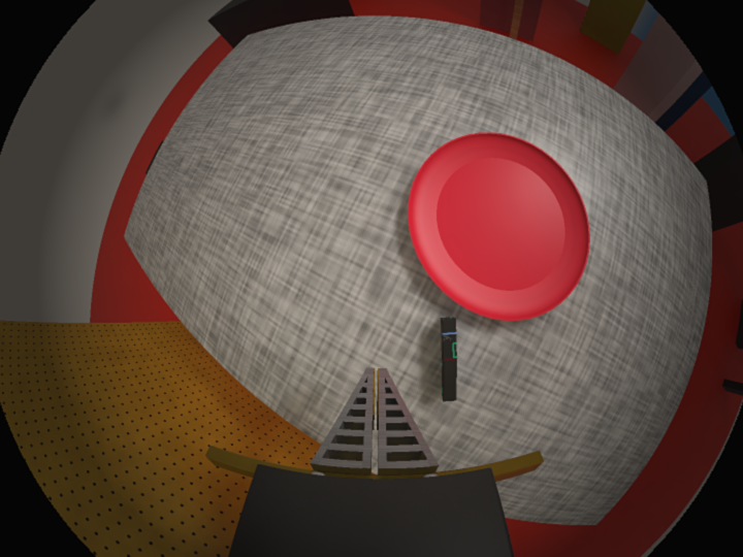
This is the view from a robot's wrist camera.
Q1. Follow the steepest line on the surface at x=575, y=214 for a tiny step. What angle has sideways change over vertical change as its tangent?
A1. 68°

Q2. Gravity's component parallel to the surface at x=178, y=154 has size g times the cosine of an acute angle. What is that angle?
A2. 90°

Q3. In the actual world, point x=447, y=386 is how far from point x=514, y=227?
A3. 13.9 cm

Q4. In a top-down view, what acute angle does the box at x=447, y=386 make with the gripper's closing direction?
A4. 86°

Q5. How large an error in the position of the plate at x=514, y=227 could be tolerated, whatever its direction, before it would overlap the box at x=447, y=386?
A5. 1.0 cm

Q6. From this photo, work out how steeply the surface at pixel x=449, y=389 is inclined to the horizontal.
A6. 1°

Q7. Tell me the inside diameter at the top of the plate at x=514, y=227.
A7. 16.4 cm

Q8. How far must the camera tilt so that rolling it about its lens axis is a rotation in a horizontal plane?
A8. 14°

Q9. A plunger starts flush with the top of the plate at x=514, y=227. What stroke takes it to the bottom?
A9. 1.0 cm

